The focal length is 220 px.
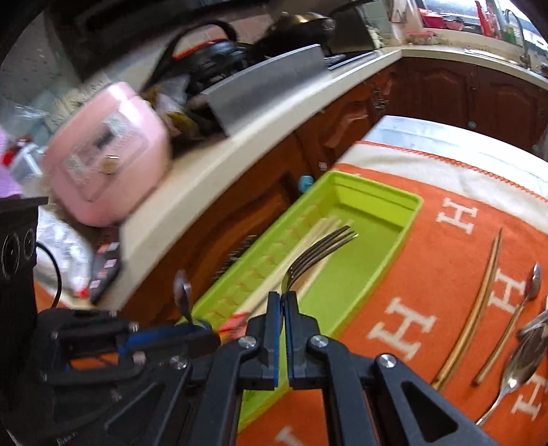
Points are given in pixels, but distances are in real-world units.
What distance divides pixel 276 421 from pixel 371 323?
0.399 feet

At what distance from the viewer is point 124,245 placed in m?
0.25

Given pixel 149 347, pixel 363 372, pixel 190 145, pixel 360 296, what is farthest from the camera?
pixel 190 145

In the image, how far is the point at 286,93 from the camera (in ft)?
1.29

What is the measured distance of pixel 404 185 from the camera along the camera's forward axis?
25.1cm

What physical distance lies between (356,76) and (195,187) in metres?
0.47

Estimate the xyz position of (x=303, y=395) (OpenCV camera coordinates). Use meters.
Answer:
(0.024, 0.143, 0.143)

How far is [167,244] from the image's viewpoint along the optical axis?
26.2 cm

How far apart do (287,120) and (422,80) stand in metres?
0.84

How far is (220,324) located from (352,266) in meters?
0.15

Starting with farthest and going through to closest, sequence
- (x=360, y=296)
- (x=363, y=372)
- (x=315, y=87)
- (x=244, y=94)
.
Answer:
(x=315, y=87), (x=244, y=94), (x=360, y=296), (x=363, y=372)

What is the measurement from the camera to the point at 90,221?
0.914 feet

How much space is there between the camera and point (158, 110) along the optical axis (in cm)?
33.8

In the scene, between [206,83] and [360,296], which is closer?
[360,296]

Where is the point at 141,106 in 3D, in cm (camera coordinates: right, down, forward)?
(-22.0, -19.6, 28.1)

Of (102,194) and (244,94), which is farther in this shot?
(244,94)

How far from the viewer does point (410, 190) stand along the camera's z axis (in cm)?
24.2

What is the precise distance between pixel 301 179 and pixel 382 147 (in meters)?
0.17

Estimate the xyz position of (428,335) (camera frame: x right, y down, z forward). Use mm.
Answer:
(128, 91, 133)

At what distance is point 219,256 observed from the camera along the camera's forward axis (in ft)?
1.16

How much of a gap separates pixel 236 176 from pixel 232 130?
0.304 ft

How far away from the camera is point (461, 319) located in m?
0.12

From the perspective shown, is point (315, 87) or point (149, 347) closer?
point (149, 347)
